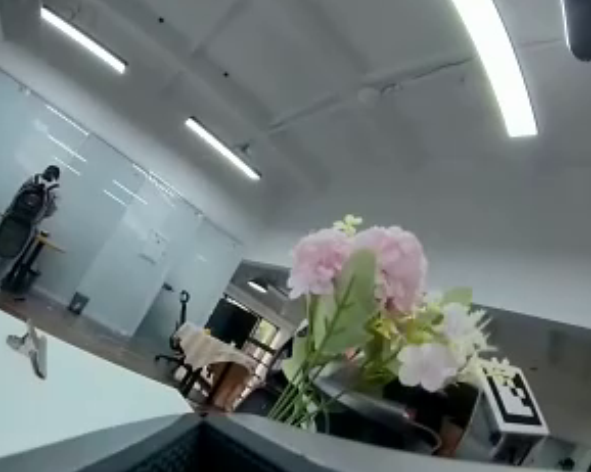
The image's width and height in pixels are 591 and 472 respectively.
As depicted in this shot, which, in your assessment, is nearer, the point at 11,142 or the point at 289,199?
the point at 11,142

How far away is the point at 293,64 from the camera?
337.2 cm

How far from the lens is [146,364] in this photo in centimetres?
340.1

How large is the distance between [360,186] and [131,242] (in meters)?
3.432

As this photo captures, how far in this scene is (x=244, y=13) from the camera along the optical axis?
291.1 cm

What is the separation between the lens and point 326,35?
289.0cm

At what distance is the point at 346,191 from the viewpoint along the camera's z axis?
4.764m

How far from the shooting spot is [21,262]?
262.3 centimetres

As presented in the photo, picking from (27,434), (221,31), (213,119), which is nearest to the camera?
(27,434)

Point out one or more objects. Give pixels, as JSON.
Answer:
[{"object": "flowers", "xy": [377, 309]}]

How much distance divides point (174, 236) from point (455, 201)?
12.533 ft

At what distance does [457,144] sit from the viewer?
3406 millimetres

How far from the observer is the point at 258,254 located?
526.1cm

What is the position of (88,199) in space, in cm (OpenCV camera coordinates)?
(-278.4, -57.2, 361.4)

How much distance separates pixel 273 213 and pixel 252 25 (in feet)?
10.392

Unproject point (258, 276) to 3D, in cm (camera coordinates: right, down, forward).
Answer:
(-65.5, 74.4, 560.9)

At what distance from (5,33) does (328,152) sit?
498.3 centimetres
